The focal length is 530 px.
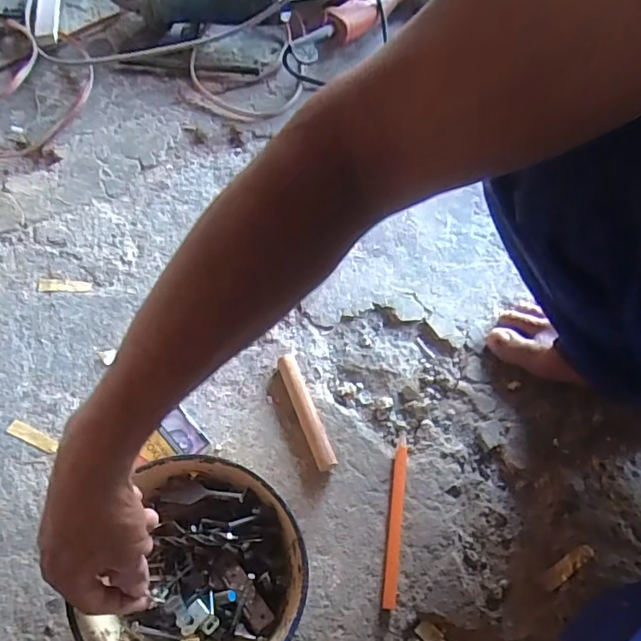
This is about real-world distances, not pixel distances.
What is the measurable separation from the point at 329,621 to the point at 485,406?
0.276 m

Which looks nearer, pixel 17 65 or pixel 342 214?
pixel 342 214

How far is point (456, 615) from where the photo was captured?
445mm

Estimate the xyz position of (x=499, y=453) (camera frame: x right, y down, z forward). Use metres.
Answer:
(0.181, 0.143, 0.543)

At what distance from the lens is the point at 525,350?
575 millimetres

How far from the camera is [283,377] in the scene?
552 millimetres

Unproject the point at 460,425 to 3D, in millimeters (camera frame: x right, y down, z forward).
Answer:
(143, 117, 555)

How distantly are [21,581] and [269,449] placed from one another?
0.264 m

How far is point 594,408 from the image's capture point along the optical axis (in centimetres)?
57.5

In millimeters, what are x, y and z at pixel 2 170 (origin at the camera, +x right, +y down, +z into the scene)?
(-412, -182, 693)

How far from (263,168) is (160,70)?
61.3 cm

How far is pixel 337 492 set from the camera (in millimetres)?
497

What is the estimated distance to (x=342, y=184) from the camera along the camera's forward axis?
10.74 inches

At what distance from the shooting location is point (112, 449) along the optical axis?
0.939 feet

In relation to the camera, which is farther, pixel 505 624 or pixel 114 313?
pixel 114 313

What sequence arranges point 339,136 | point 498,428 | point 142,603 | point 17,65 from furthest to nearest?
1. point 17,65
2. point 498,428
3. point 142,603
4. point 339,136

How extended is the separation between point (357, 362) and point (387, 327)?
0.174 feet

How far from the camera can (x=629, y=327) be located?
37.7 centimetres

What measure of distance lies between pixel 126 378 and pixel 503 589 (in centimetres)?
40.2

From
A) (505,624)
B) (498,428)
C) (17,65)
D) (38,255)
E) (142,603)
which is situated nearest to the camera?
(142,603)

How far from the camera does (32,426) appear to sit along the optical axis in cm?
50.6

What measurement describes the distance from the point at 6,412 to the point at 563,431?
57.9cm

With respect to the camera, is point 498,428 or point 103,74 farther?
point 103,74
